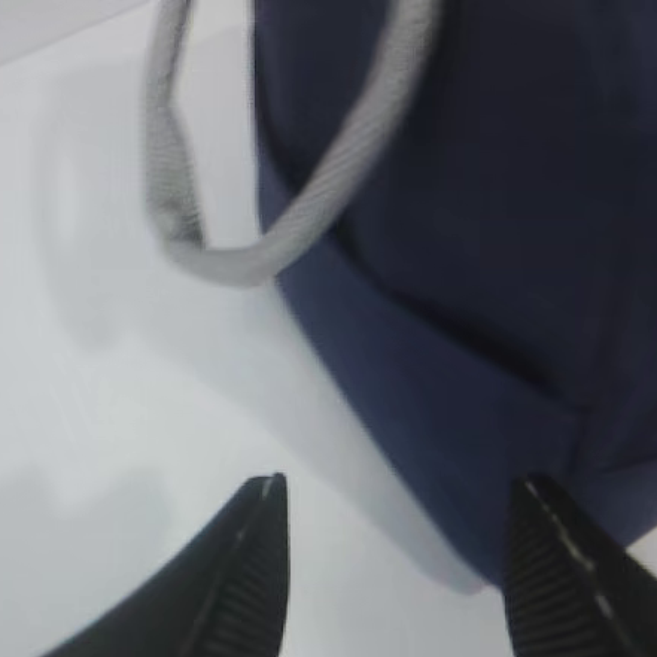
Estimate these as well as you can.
Prompt: How far ahead of the fingertips, in the direction they point, is the navy fabric seen at (544, 291)? Reply in plain English.
Response: 4.5 cm in the pointing direction.

Prompt: How far ahead of the fingertips, in the direction they point, is the grey webbing handle seen at (408, 33)? Reply in plain English.
Response: 5.9 cm in the pointing direction.

Prompt: For the fingers to point straight at the grey webbing handle seen at (408, 33), how much horizontal and vertical travel is needed? Reply in plain English.
Response: Needs 0.2 cm right and 7.6 cm up to point at the grey webbing handle seen at (408, 33).

